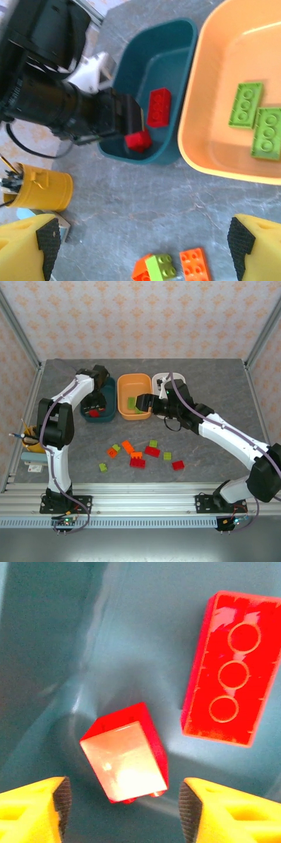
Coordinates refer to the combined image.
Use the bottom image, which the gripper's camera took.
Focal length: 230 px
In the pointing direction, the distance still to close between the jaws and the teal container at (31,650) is 0.018 metres.
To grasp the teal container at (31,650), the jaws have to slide left.
